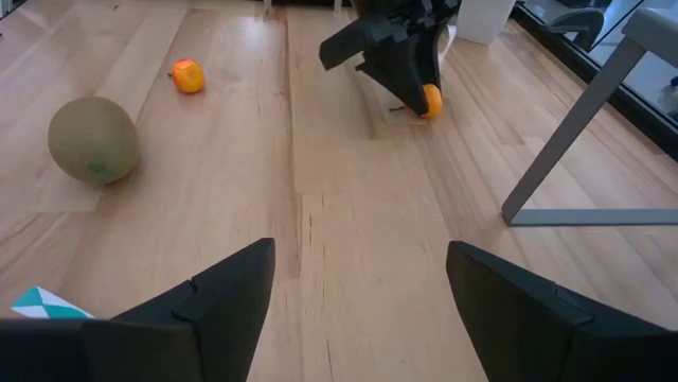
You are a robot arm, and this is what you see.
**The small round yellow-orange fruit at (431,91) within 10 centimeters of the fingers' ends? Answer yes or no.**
no

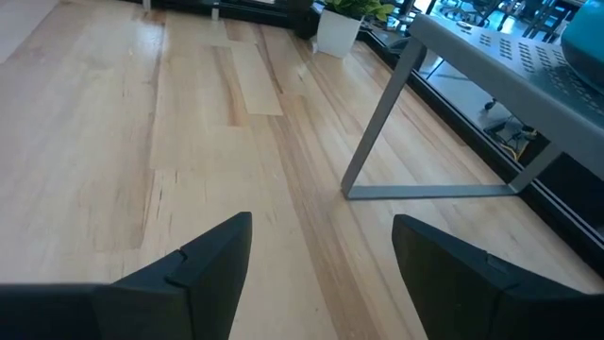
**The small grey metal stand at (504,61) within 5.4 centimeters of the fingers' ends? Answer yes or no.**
no

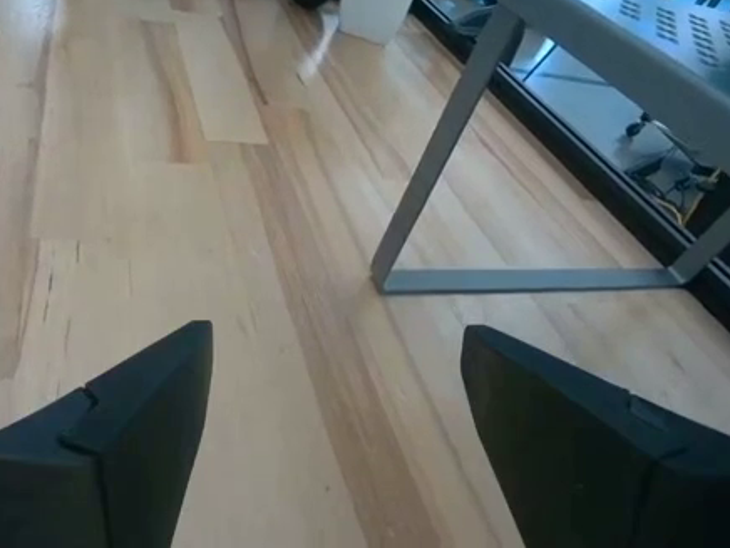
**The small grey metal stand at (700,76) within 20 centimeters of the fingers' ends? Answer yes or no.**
yes

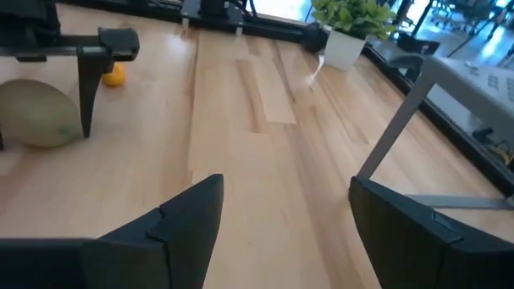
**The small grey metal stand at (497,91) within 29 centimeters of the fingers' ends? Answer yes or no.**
yes

